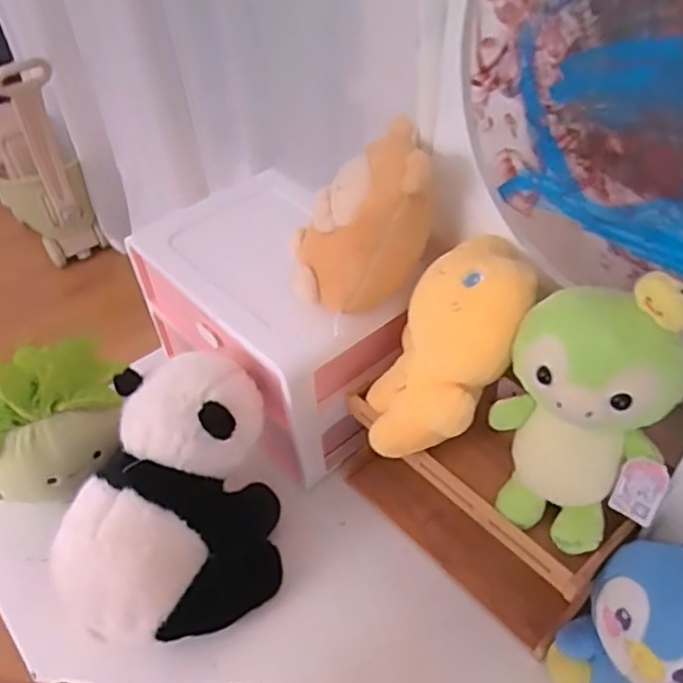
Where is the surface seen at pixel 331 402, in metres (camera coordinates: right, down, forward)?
(-0.012, 0.075, 0.800)

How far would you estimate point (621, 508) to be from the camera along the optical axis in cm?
59.0

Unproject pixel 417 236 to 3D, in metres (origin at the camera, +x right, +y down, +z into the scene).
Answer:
(0.077, -0.104, 0.671)

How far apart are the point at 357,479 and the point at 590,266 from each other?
38.3 centimetres

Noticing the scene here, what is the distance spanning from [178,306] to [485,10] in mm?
577

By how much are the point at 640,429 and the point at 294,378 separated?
0.350 metres

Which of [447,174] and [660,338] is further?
[447,174]

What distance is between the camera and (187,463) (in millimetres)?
695

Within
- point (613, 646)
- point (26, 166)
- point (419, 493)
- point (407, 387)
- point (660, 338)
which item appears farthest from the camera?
point (26, 166)

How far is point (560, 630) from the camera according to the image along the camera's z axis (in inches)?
25.64

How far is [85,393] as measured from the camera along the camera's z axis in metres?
0.792

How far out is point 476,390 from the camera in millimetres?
666

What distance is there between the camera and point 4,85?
1.821 meters

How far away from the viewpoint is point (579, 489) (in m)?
0.609

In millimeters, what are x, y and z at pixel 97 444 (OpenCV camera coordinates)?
(-296, 126, 802)

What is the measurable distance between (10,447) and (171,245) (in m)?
0.314

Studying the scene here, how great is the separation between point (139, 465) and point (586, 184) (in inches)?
20.47

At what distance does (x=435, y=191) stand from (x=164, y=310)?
49.6 cm

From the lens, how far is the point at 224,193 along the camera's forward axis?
928mm

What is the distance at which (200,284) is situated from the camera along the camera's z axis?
919 mm

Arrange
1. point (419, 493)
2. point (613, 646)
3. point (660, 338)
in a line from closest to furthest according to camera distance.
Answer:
point (660, 338) → point (613, 646) → point (419, 493)

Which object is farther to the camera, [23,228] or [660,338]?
[23,228]

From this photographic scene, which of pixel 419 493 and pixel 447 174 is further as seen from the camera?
pixel 419 493
